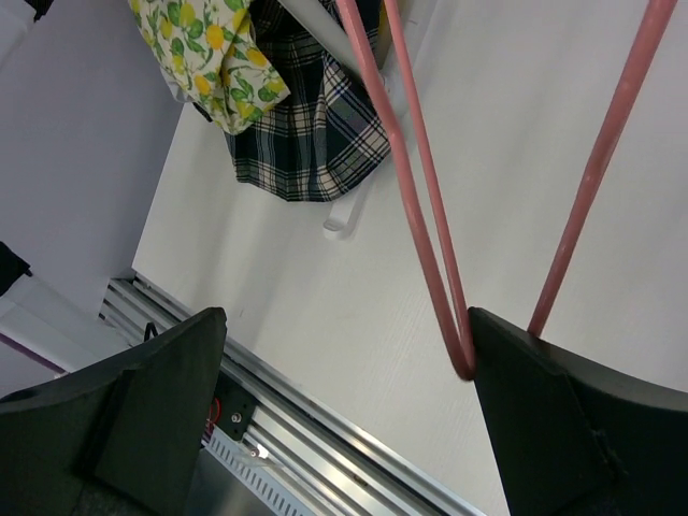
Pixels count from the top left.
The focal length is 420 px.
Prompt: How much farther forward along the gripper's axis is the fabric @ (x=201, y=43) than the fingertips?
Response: About 390 millimetres

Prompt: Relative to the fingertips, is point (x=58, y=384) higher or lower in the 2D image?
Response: Lower

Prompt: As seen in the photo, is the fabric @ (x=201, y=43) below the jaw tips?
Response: No

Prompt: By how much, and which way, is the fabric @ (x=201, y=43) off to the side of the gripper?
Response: Left by 155 millimetres

